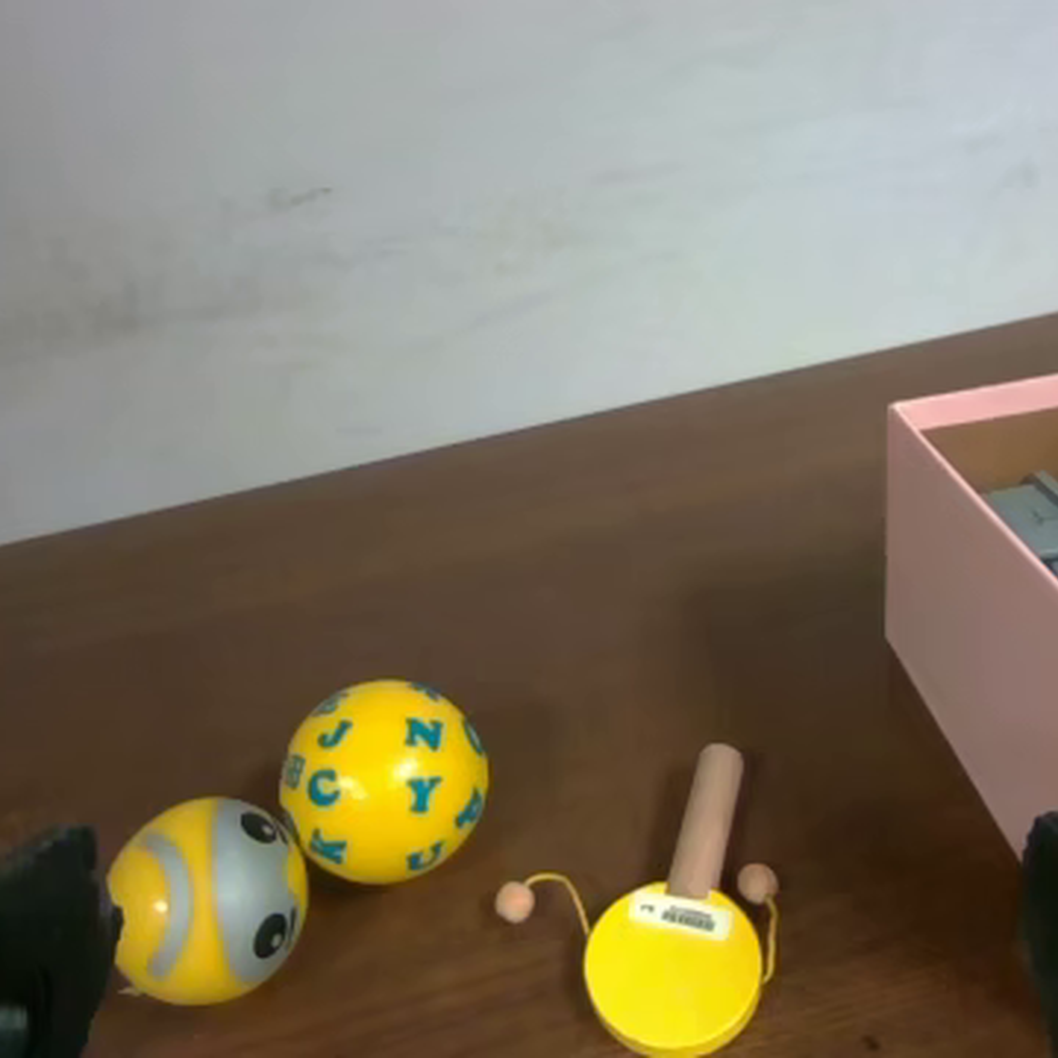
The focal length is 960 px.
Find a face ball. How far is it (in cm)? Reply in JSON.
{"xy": [207, 880], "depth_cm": 26.1}
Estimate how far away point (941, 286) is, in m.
0.634
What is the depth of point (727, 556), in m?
0.457
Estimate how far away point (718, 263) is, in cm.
60.0
